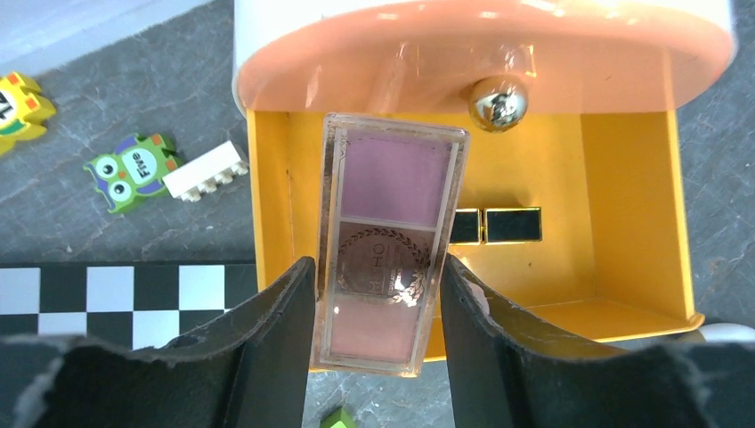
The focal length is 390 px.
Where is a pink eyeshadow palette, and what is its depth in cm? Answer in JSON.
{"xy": [394, 160], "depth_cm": 12.3}
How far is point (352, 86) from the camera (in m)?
0.148
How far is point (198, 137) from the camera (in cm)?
34.6
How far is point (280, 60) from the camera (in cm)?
13.0
